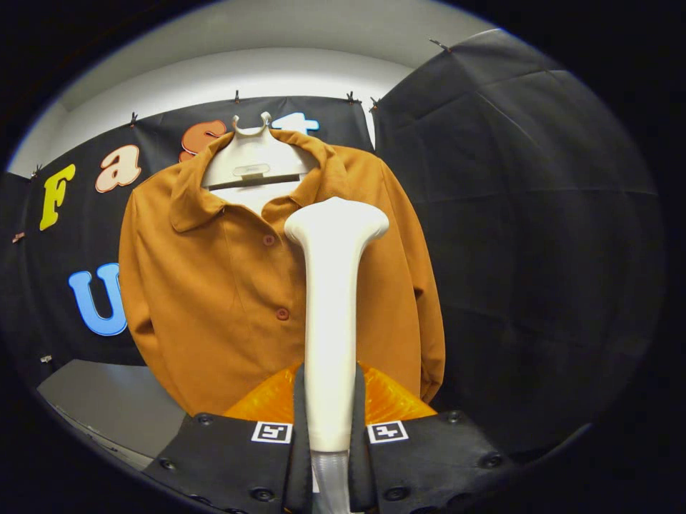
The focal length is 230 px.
Depth estimate for the spot at (423, 280), please. I need it in centimeters. Just the number. -> 32.8
Please report the distance between the lens and the spot at (255, 418). I need it in centimeters. Just the number. -> 6.7
Say the depth of the spot at (228, 363). I need it in centimeters. Just the number. -> 23.6
depth from camera for the spot at (349, 108)
I need it in centimeters. Just the number. -> 102.1
Of the spot at (419, 407) and the spot at (286, 320), which has the smaller depth? -> spot at (419, 407)
